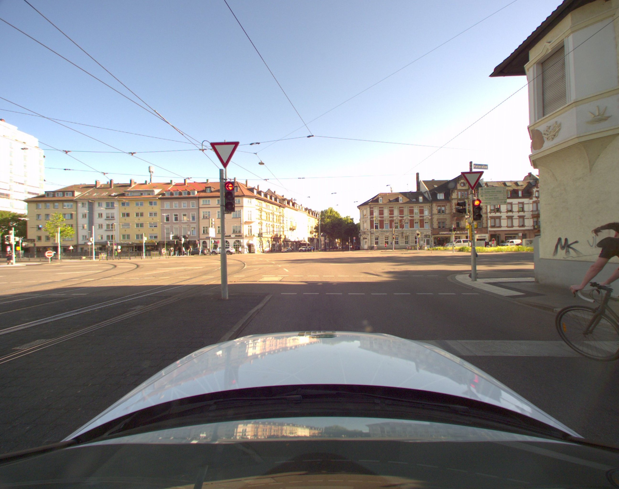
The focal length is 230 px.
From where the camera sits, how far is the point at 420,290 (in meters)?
7.45

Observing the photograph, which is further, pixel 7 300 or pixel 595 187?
pixel 7 300

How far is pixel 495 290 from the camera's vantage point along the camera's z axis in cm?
721

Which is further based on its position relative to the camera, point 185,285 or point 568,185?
point 185,285

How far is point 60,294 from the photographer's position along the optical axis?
23.7 ft

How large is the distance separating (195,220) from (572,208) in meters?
63.8

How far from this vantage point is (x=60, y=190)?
6303cm

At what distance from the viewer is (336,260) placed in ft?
66.5

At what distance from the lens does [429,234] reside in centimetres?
5717

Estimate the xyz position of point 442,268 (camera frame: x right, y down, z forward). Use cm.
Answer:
(726, 144, 1306)

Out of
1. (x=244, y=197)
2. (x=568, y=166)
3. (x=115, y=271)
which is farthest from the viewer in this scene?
(x=244, y=197)

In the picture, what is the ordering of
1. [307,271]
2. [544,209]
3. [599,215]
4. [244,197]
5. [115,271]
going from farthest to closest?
[244,197] → [115,271] → [307,271] → [544,209] → [599,215]

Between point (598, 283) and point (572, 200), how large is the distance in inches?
213

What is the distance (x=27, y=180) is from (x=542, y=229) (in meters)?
129

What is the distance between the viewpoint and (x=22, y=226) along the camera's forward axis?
208 ft

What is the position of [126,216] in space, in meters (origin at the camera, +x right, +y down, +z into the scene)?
(-47.31, -6.56, 58.53)

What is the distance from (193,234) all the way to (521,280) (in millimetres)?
63111

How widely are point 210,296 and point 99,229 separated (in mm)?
73197

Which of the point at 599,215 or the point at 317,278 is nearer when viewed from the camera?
the point at 599,215

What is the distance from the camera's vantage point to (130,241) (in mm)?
58491

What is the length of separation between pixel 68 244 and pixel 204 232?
34776mm

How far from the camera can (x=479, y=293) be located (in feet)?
22.9

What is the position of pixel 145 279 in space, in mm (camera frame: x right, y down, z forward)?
(-7583, 1621, 10422)
